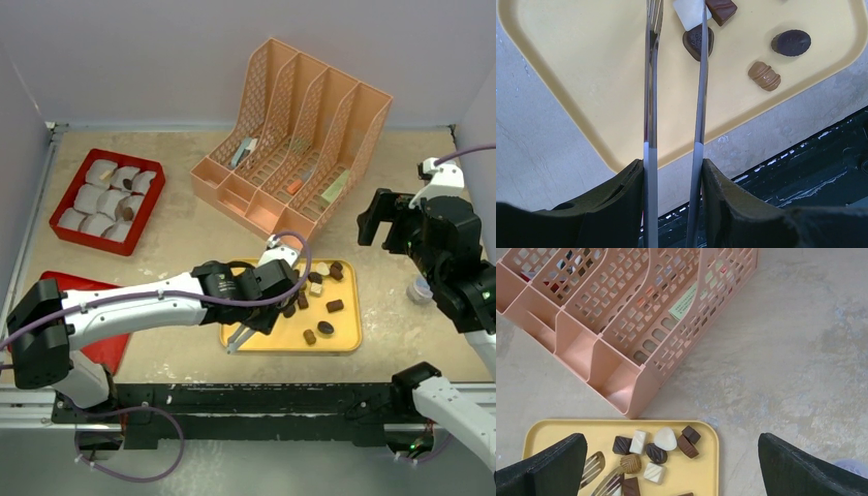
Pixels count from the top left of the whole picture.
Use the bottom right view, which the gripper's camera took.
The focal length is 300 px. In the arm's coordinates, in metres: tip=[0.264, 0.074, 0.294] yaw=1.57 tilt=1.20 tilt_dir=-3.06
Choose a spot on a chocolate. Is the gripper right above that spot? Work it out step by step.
Chocolate: pixel (656, 453)
Where the gripper would land: (714, 475)
Error right in the image ≈ -0.078 m
Error up in the image ≈ 0.031 m
Image right, in the arm's axes = (cos(yaw), sin(yaw)) = (cos(1.57), sin(1.57)) = (0.001, 1.000)
Image up, in the arm's axes = (-sin(yaw), cos(yaw)) = (-1.000, 0.001)
Move = error right * image right + error up * image up = -0.078 * (0.001, 1.000) + 0.031 * (-1.000, 0.001) = (-0.031, -0.078) m
Target = tip + move = (0.264, 0.074) + (-0.031, -0.078) = (0.233, -0.004) m
Distance to move = sqrt((-0.031)^2 + (-0.078)^2) = 0.084 m
Lined up (within 0.02 m)? 0.084 >= 0.02, so no
